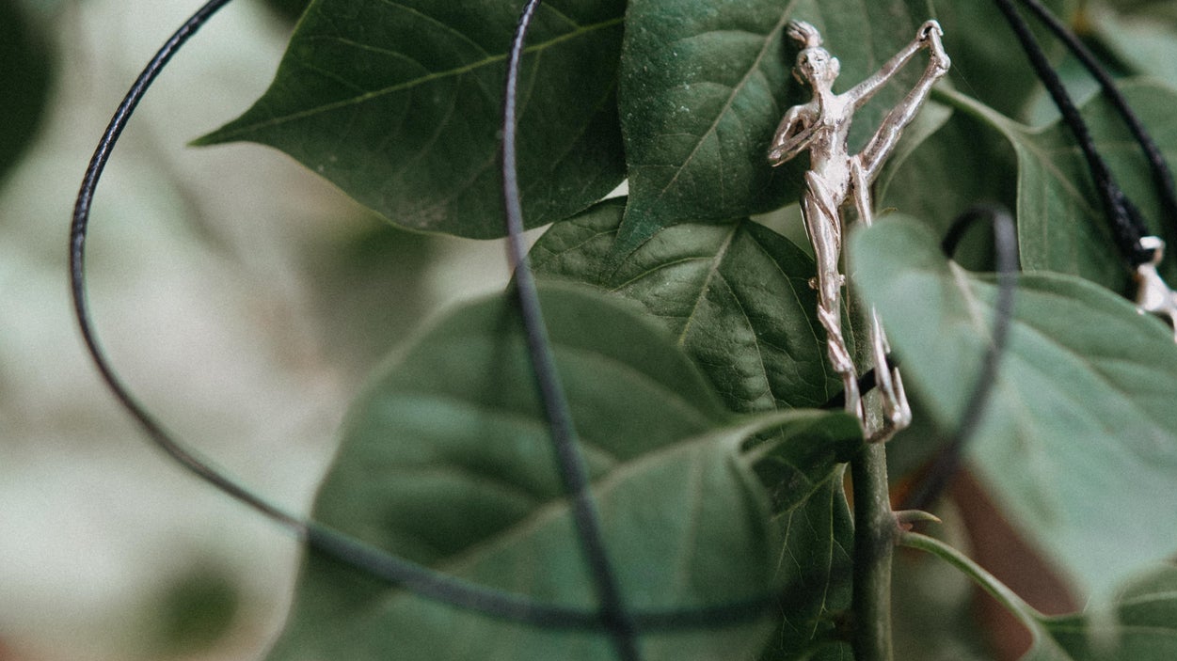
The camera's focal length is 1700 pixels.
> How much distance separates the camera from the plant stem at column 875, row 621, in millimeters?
approximately 176 millimeters
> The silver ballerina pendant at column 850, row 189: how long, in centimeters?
approximately 4.6 centimeters
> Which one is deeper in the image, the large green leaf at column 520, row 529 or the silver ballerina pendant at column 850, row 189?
the silver ballerina pendant
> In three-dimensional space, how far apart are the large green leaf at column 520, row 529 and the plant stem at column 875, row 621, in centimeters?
approximately 4.3 centimeters
